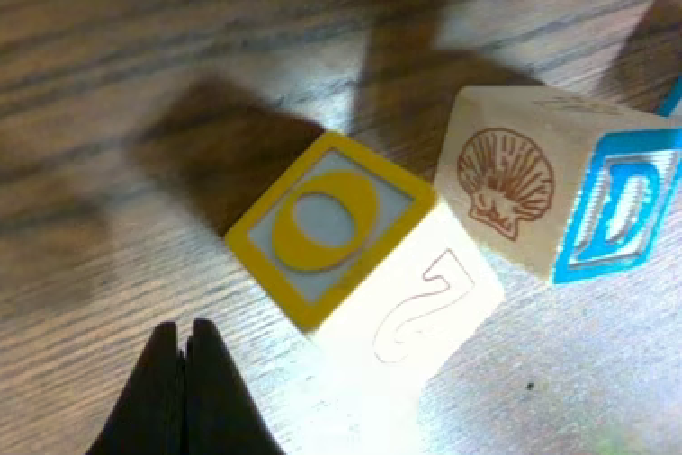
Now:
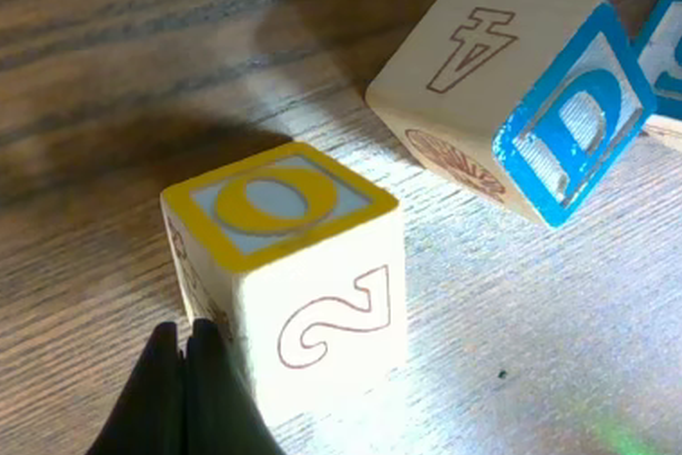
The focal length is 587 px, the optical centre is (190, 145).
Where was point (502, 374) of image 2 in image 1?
[530, 386]
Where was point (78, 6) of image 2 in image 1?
[206, 20]
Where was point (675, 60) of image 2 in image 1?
out of view
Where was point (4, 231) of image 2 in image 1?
[116, 227]
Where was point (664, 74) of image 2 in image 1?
out of view
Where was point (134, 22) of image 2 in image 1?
[252, 38]
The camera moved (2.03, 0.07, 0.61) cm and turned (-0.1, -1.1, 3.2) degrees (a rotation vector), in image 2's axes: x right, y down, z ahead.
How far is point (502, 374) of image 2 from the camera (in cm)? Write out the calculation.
Match in image 1: (530, 386)
Lens distortion: small
Corrected for the turn = (530, 386) rotated by (0.1, 1.1, -3.2) degrees = (558, 368)
Disparity in x = 558 − 502 = 56 px
Pixels from centre = 558 − 190 = 368 px
Depth = (focal length × move right − pixels from centre × move ahead) / disparity = (587 × 2.03 − 368 × 0.61) / 56 = (1191.61 − 224.48) / 56 = 967.13 / 56 = 17.3 cm
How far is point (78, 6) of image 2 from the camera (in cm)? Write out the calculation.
Match in image 1: (206, 20)
Lens distortion: small
Corrected for the turn = (206, 20) rotated by (0.1, 1.1, -3.2) degrees = (210, 18)
Disparity in x = 210 − 78 = 132 px
Pixels from centre = 210 − 190 = 20 px
Depth = (focal length × move right − pixels from centre × move ahead) / disparity = (587 × 2.03 − 20 × 0.61) / 132 = (1191.61 − 12.2) / 132 = 1179.41 / 132 = 8.9 cm
